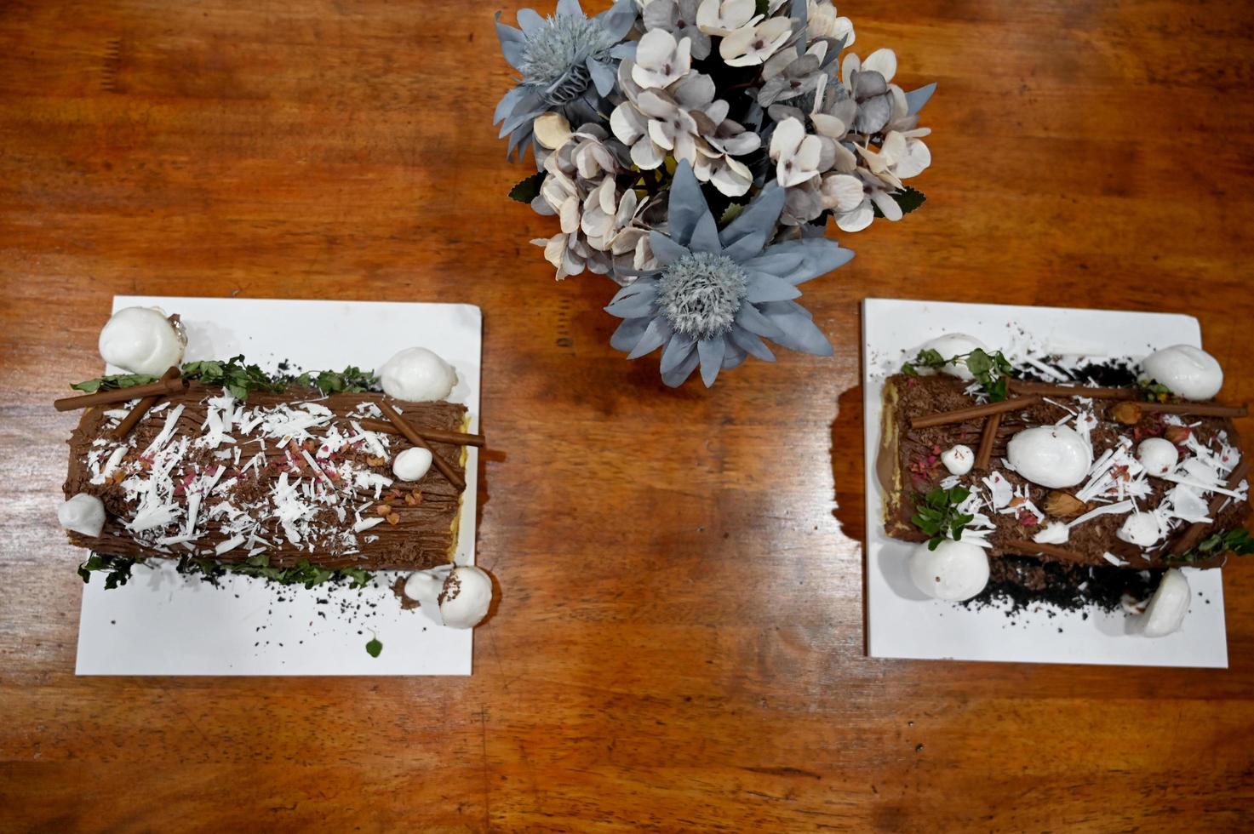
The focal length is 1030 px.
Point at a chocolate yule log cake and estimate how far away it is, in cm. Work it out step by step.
Position in the image: (272, 469)
Endpoints: (73, 436), (460, 503)
Size in pixels = √((460 - 73)² + (503 - 436)²) = 393 px
Actual size ≈ 23.6 cm
Depth = focal length · actual size / size in pixels = 1030 · 23.6 / 393 = 61.9 cm
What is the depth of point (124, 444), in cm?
60.4
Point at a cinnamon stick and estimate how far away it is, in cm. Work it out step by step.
Position in the image: (1073, 391)
Endpoints: (1010, 386), (1137, 394)
Size in pixels = √((1137 - 1010)² + (394 - 386)²) = 127 px
Actual size ≈ 8.1 cm
Depth = focal length · actual size / size in pixels = 1030 · 8.1 / 127 = 65.7 cm
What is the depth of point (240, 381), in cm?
61.9
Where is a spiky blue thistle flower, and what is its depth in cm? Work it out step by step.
Position in the image: (721, 288)
Endpoints: (611, 340), (829, 240)
Size in pixels = √((829 - 611)² + (340 - 240)²) = 240 px
Actual size ≈ 11.6 cm
Depth = focal length · actual size / size in pixels = 1030 · 11.6 / 240 = 49.8 cm
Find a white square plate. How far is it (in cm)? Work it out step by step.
Position in the image: (257, 605)
Endpoints: (223, 672), (378, 304)
Size in pixels = √((378 - 223)² + (672 - 304)²) = 399 px
Actual size ≈ 26.2 cm
Depth = focal length · actual size / size in pixels = 1030 · 26.2 / 399 = 67.6 cm
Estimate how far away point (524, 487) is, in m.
0.704
